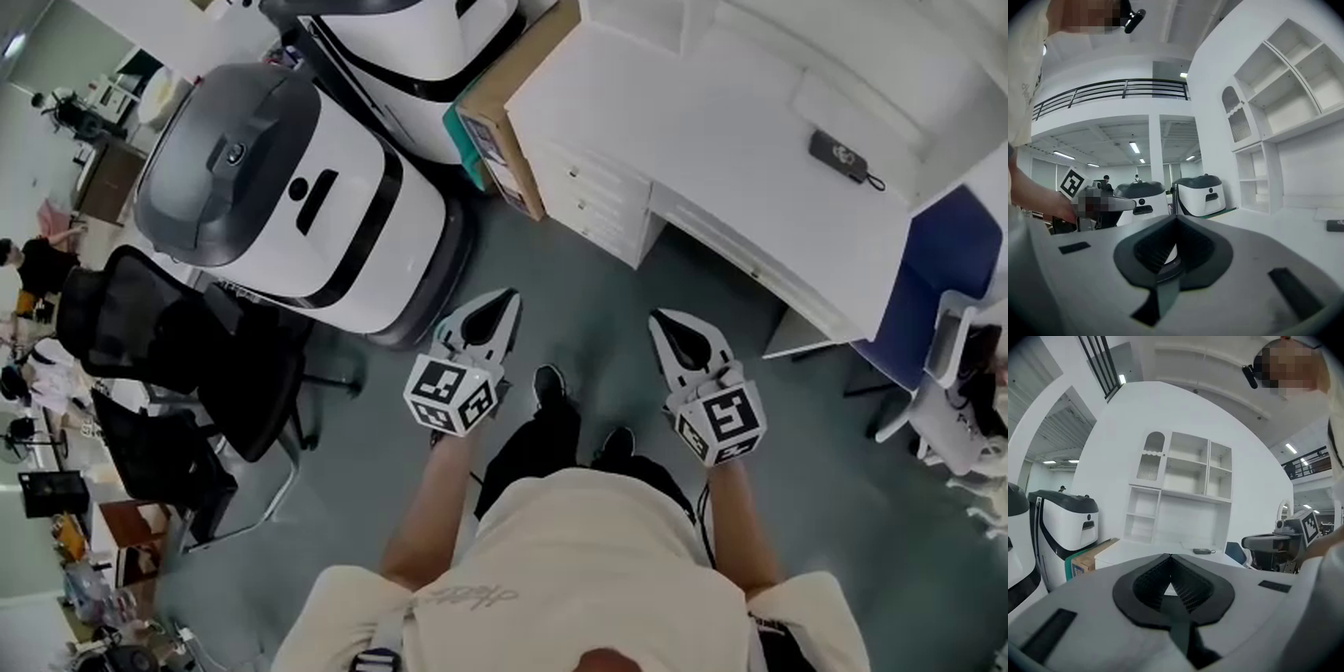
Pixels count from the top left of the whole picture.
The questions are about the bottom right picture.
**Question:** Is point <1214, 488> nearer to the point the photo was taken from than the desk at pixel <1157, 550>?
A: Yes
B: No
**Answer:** B

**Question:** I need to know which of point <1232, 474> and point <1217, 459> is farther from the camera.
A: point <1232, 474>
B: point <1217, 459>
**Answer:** B

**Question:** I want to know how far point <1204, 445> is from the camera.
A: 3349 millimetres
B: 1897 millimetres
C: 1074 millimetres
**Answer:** C

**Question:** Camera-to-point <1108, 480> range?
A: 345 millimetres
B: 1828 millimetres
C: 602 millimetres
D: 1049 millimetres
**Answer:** D

